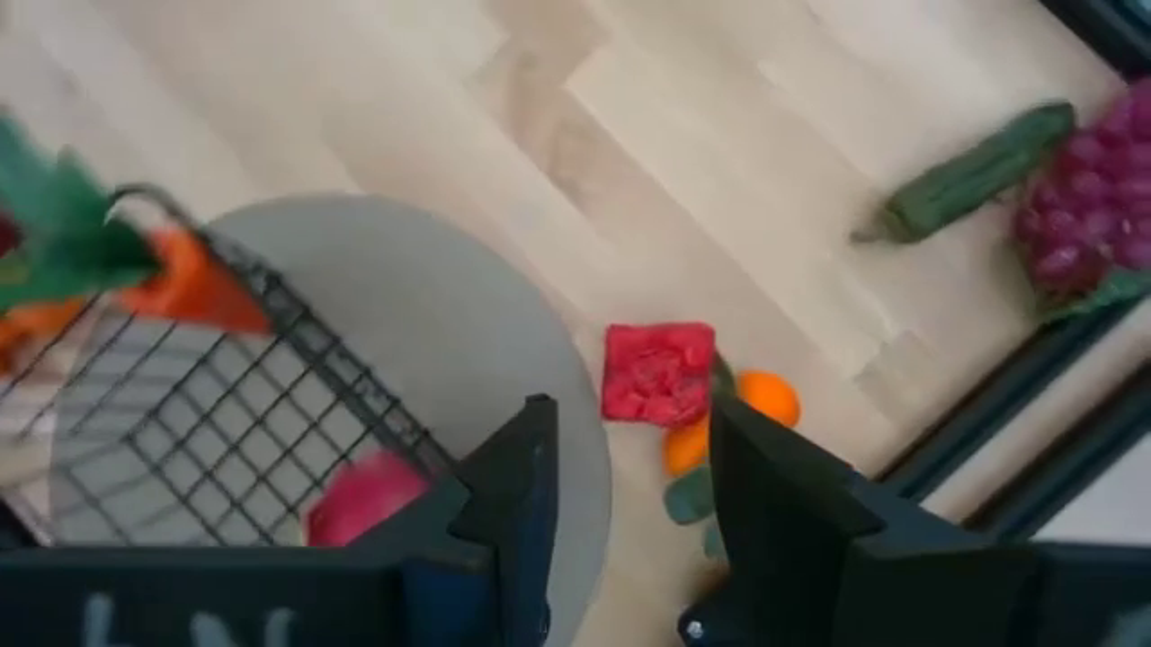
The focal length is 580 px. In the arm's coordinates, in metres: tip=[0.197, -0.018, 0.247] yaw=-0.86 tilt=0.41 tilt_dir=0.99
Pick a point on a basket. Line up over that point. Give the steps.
Basket: at (236, 389)
Going straight down, the gripper lands at: (638, 368)
Gap right in the image ≈ -0.272 m
Gap up in the image ≈ -0.020 m
Image right, in the arm's axes = (cos(yaw), sin(yaw)) = (cos(-0.86), sin(-0.86)) = (0.652, -0.758)
Image up, in the arm's axes = (-sin(yaw), cos(yaw)) = (0.758, 0.652)
Move = gap right · image right + gap up · image up = -0.272 · (0.652, -0.758) + (-0.020) · (0.758, 0.652) = (-0.193, 0.193) m
Target = tip + move = (0.197, -0.018) + (-0.193, 0.193) = (0.004, 0.175) m
Length of the move = √((-0.193)² + 0.193²) = 0.273 m
Lined up already (within 0.02 m)? 0.273 ≥ 0.02, so no
